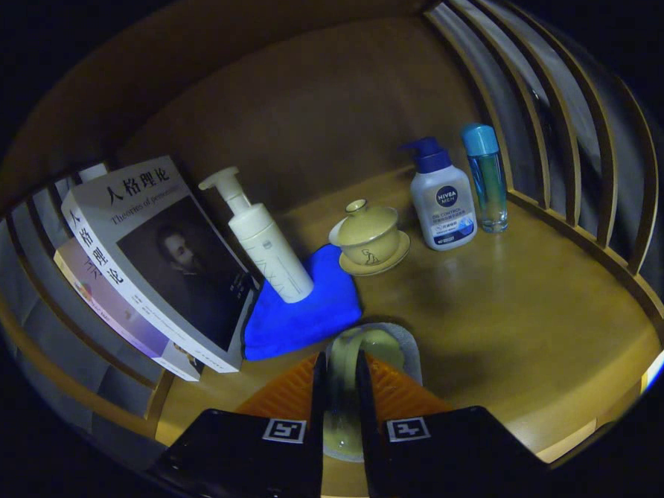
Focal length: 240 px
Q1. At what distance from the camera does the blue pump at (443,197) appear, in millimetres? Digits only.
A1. 212

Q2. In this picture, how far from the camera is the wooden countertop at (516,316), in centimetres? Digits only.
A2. 14.4

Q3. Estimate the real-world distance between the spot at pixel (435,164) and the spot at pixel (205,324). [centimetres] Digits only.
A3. 28.2

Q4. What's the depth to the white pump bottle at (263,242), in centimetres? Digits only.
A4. 23.0

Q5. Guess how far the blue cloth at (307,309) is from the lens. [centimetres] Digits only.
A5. 23.1

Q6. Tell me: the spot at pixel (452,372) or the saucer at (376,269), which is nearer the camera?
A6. spot at pixel (452,372)

